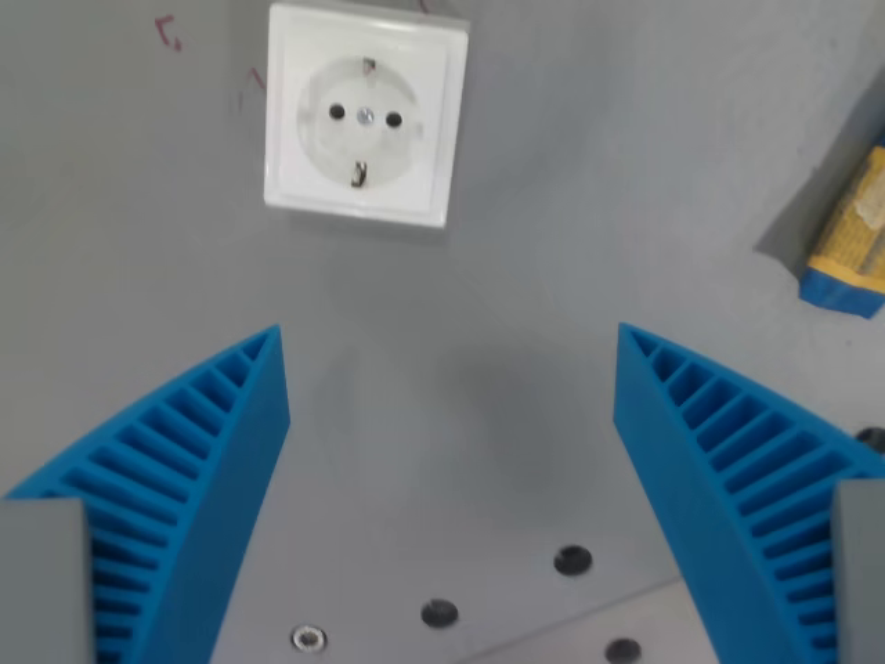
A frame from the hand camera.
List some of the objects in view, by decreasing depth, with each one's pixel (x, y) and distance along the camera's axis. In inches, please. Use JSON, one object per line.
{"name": "metal screw", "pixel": [310, 639], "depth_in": 16.4}
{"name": "yellow and blue box", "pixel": [845, 271], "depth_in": 12.1}
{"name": "metal screw", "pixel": [365, 116], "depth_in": 11.0}
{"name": "white power socket", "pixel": [364, 103], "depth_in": 10.9}

